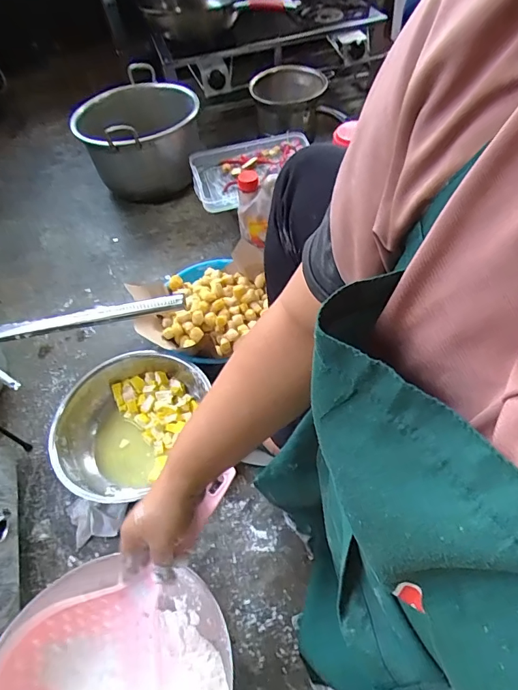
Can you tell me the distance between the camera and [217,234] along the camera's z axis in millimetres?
1050

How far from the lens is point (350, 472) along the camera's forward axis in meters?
0.213

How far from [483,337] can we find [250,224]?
0.752 meters

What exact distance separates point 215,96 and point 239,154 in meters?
0.282

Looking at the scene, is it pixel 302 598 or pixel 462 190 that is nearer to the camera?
pixel 462 190

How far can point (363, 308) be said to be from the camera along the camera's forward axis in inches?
8.72

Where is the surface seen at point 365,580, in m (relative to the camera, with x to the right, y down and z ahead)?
(0.076, 0.168, 0.301)

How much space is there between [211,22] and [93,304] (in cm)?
93.4

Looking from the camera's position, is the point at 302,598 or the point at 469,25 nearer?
the point at 469,25

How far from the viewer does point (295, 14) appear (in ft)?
4.256

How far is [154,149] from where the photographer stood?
3.391 ft

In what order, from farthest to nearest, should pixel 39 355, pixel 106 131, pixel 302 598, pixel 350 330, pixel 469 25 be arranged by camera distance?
pixel 106 131 > pixel 39 355 > pixel 302 598 > pixel 350 330 > pixel 469 25

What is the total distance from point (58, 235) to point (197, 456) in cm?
90.4

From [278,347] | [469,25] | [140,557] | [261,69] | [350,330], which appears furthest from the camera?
[261,69]

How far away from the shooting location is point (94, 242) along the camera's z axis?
3.533 ft

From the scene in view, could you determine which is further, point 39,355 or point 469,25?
point 39,355

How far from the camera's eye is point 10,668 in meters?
0.440

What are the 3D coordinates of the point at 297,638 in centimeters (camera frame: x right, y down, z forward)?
(4.9, 38.0, 54.8)

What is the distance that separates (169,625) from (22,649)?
171mm

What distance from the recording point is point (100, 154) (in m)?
1.020

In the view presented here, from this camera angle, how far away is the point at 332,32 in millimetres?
1257

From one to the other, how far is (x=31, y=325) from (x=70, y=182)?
71.2 centimetres

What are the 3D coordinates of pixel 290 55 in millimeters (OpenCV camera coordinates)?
(100, -914, 1334)
